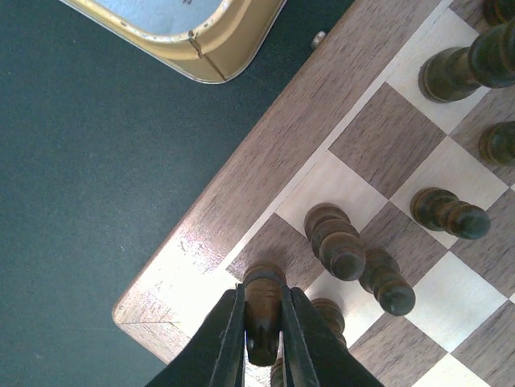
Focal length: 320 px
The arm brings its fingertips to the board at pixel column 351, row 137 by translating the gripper 0.032 metres right, 0.040 metres up and 0.041 metres forward.
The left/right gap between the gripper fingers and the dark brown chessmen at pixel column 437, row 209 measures 0.057 metres right.
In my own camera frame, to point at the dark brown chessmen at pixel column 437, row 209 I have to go up.
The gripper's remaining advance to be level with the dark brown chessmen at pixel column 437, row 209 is 0.020 metres.
